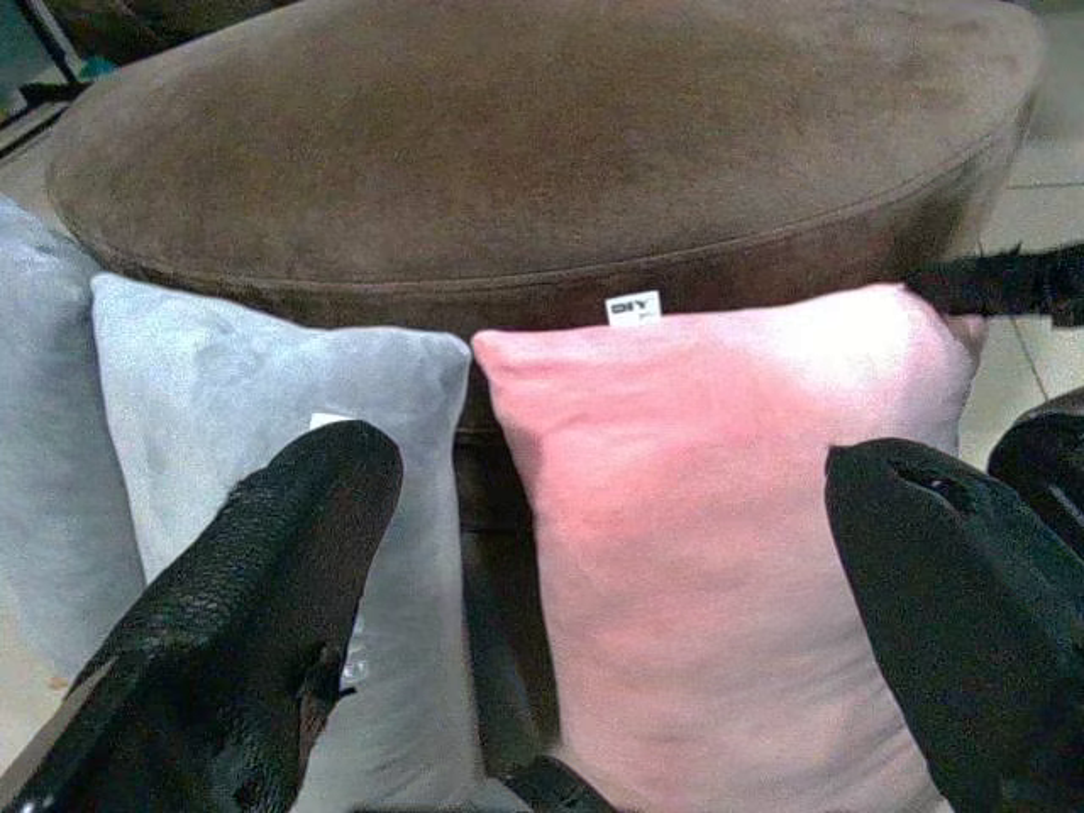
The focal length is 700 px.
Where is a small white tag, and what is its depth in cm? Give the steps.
Position in the image: (634, 309)
Endpoints: (606, 314), (660, 305)
Size in the image = √((660 - 606)² + (314 - 305)²) = 55 px
True size ≈ 3.0 cm
Distance from the camera = focal length · true size / size in the image = 700 · 3.0 / 55 = 38.2 cm
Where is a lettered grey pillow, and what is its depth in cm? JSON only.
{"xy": [70, 559], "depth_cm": 51.0}
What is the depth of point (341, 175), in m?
0.386
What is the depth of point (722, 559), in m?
0.344
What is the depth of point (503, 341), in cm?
37.6
